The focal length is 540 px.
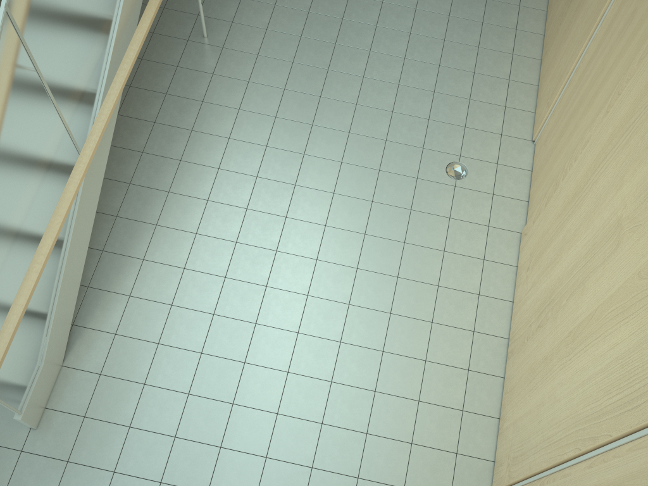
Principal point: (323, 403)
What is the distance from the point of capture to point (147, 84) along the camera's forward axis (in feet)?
15.3

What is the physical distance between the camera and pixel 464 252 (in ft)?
14.1

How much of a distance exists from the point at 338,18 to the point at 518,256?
2.90m

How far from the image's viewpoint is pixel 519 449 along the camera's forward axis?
131 inches

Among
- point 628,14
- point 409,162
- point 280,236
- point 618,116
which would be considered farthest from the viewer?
point 409,162

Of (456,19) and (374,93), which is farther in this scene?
(456,19)

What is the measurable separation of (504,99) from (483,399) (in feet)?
9.43

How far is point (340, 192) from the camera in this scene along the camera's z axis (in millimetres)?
4404

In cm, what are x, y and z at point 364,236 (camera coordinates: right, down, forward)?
(33, -134, 429)

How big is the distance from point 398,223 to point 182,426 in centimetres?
234

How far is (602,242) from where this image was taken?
9.18ft

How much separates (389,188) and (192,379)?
89.2 inches

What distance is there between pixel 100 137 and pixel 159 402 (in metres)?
1.75

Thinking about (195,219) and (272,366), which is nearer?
(272,366)

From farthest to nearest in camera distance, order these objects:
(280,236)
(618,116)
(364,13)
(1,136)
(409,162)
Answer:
(364,13) → (409,162) → (280,236) → (618,116) → (1,136)

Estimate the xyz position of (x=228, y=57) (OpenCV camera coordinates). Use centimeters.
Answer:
(-86, -309, 480)

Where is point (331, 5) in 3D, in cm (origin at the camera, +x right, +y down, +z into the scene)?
(7, -375, 506)

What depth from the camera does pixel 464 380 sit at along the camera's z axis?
395 cm

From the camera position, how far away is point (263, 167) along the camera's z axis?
4.45 m

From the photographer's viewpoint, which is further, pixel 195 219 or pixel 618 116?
pixel 195 219

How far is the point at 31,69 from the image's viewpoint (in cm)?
288

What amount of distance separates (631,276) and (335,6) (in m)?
4.31

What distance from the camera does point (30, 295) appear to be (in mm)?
3058
